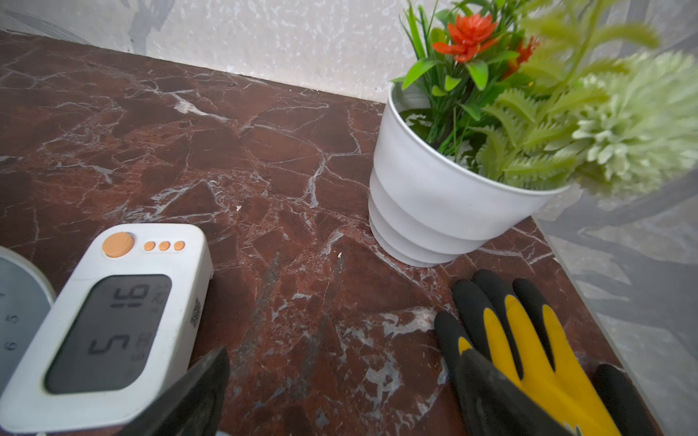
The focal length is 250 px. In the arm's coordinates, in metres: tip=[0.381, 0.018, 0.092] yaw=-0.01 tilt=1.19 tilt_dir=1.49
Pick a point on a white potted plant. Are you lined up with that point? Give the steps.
White potted plant: pixel (434, 210)
Spot straight below the gripper: (318, 394)
Offset right in the image ≈ 0.058 m
Offset up in the image ≈ 0.083 m
Image right, in the arm's axes = (cos(yaw), sin(yaw)) = (cos(-0.01), sin(-0.01)) = (1.000, -0.010)
Image up, in the arm's axes = (-sin(yaw), cos(yaw)) = (0.010, 1.000)
Move = offset right * image right + offset up * image up = 0.058 * (1.000, -0.010) + 0.083 * (0.010, 1.000) = (0.059, 0.082) m
Goal = tip + move = (0.381, 0.018) + (0.059, 0.082) = (0.440, 0.100) m
Distance to move = sqrt(0.059^2 + 0.082^2) = 0.101 m
Lined up (within 0.02 m)? 0.101 >= 0.02, so no
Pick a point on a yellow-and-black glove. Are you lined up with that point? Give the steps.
Yellow-and-black glove: pixel (529, 359)
Spot straight below the gripper: (318, 394)
Offset right in the image ≈ 0.142 m
Offset up in the image ≈ 0.020 m
Image right, in the arm's axes = (cos(yaw), sin(yaw)) = (cos(-0.01), sin(-0.01)) = (1.000, -0.010)
Image up, in the arm's axes = (-sin(yaw), cos(yaw)) = (0.010, 1.000)
Move = offset right * image right + offset up * image up = 0.142 * (1.000, -0.010) + 0.020 * (0.010, 1.000) = (0.142, 0.019) m
Goal = tip + move = (0.381, 0.018) + (0.142, 0.019) = (0.523, 0.037) m
Distance to move = sqrt(0.142^2 + 0.019^2) = 0.143 m
Lined up (within 0.02 m)? 0.143 >= 0.02, so no
